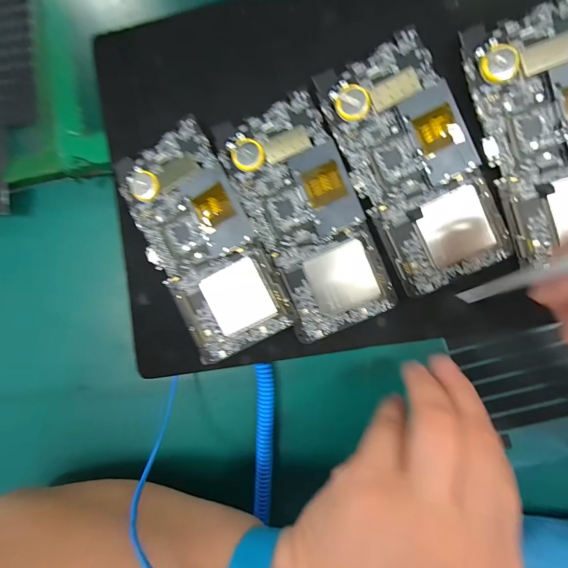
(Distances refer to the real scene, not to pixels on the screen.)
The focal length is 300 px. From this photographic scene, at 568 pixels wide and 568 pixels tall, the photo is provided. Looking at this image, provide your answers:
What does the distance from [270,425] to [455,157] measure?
0.717 ft

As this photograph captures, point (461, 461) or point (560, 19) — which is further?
point (560, 19)

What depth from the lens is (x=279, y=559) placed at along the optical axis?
0.423 ft

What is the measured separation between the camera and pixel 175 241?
8.23 inches

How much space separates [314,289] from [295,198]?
0.063 m

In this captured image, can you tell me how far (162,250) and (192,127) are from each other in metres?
0.086

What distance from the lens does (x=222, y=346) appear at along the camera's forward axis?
0.673ft

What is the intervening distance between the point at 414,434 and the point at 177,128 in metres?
0.226

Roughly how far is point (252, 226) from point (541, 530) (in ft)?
0.828

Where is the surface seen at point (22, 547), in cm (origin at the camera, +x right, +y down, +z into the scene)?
(-14.6, 14.7, 16.8)

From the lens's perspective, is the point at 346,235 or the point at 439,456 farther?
the point at 346,235

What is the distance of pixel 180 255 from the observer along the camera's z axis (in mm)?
209

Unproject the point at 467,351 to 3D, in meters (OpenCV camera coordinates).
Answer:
(0.129, 0.047, 0.211)

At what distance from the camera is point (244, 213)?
0.653ft

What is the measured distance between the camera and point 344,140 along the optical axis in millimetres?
195

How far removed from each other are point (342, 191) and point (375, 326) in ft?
0.308

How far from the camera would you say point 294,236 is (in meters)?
0.203

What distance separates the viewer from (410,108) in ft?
0.616

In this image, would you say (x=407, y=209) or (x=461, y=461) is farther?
(x=407, y=209)

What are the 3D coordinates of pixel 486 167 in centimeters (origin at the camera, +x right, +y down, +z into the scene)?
(12.8, -7.4, 19.0)

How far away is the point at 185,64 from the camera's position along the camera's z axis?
0.715 feet
